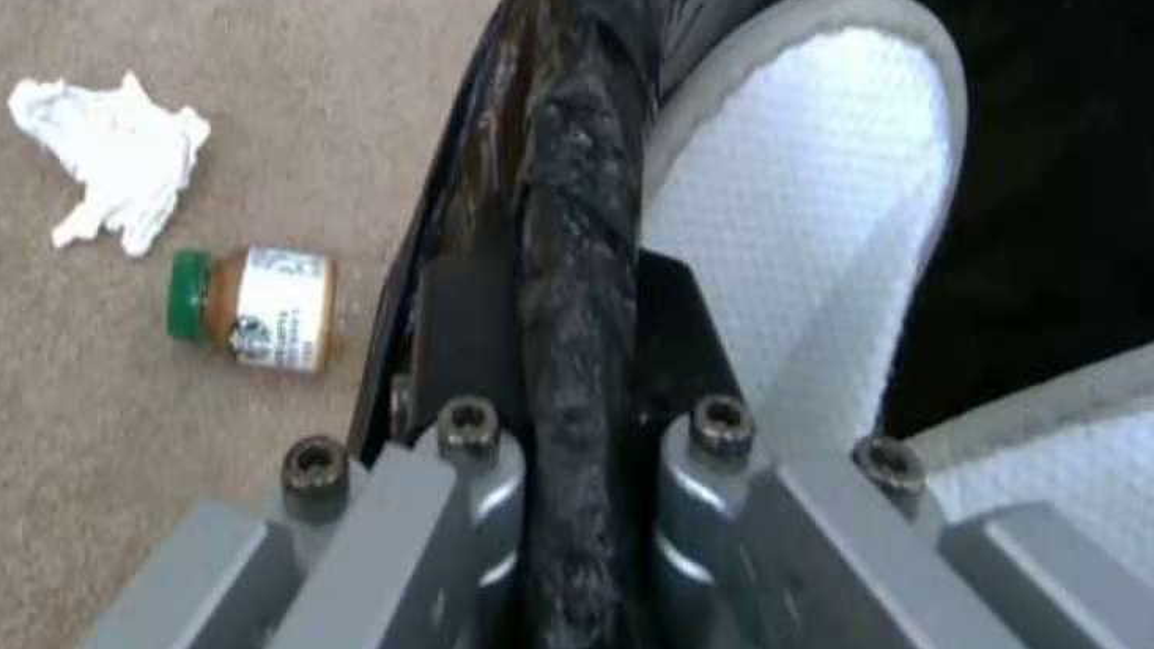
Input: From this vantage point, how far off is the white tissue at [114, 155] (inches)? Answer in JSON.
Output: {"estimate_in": 18.8}
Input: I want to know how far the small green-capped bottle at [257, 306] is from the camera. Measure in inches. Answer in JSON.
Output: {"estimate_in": 16.9}
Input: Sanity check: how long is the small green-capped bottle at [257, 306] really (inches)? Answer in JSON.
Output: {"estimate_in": 3.6}
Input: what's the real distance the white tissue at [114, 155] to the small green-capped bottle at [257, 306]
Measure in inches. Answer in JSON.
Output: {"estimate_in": 5.2}
